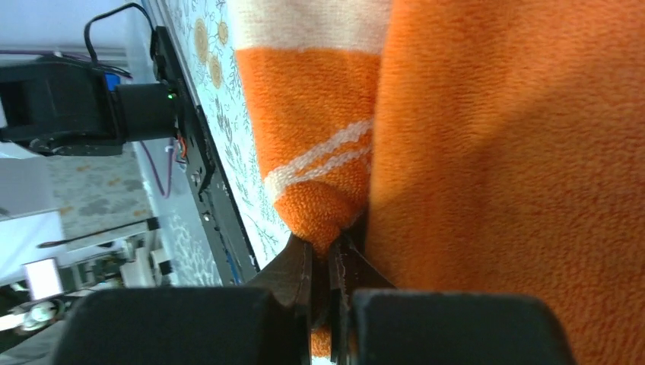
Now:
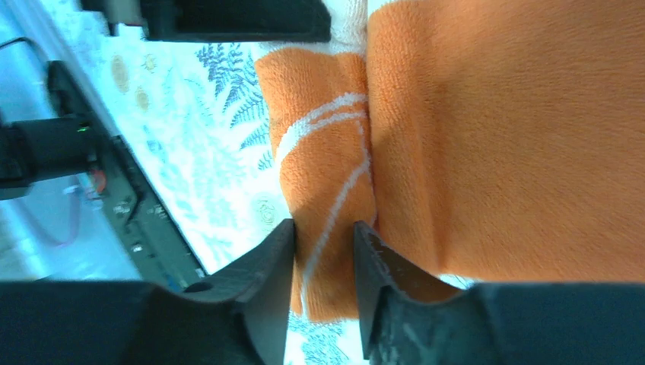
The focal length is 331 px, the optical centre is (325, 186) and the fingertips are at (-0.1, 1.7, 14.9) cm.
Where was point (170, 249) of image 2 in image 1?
[231, 227]
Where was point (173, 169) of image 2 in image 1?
[235, 150]
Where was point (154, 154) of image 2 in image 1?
[222, 130]
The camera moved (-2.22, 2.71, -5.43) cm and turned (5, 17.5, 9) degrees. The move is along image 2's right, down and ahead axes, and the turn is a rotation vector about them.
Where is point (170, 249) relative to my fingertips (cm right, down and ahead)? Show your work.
In image 1: (231, 227)
Lens distortion: small
Without the rotation = (231, 227) rotated by (-5, -17.5, -9) degrees = (116, 291)
Parallax in x = 116 - 170 = -54 px
Pixels from centre = 116 - 325 = -209 px
Depth = (focal length * move right - pixels from centre * move ahead) / parallax = (331 * (-2.22) - (-209) * (-5.43)) / (-54) = (-734.82 - 1134.87) / (-54) = -1869.69 / (-54) = 34.6 cm
Right of the camera = (x - centre x) * depth / focal length = (170 - 325) * 34.6 / 331 = -16.2 cm
Down from the camera = (y - centre y) * depth / focal length = (249 - 186) * 34.6 / 331 = 6.6 cm
From the fingertips = (right, down, depth) - fingertips = (-16.2, 6.6, 34.6) - (-0.1, 1.7, 14.9) = (-16.1, 4.9, 19.7) cm
Would closing now pinch that exact spot? no
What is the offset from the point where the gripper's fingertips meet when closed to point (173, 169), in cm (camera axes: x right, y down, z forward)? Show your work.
In image 1: (235, 150)
Lens distortion: small
Without the rotation = (235, 150) rotated by (-5, -17.5, -9) degrees = (110, 201)
Parallax in x = 110 - 173 = -63 px
Pixels from centre = 110 - 325 = -215 px
Depth = (focal length * move right - pixels from centre * move ahead) / parallax = (331 * (-2.22) - (-215) * (-5.43)) / (-63) = (-734.82 - 1167.45) / (-63) = -1902.27 / (-63) = 30.2 cm
Right of the camera = (x - centre x) * depth / focal length = (173 - 325) * 30.2 / 331 = -13.9 cm
Down from the camera = (y - centre y) * depth / focal length = (169 - 186) * 30.2 / 331 = -1.6 cm
From the fingertips = (right, down, depth) - fingertips = (-13.9, -1.6, 30.2) - (-0.1, 1.7, 14.9) = (-13.8, -3.3, 15.3) cm
Would closing now pinch that exact spot? no
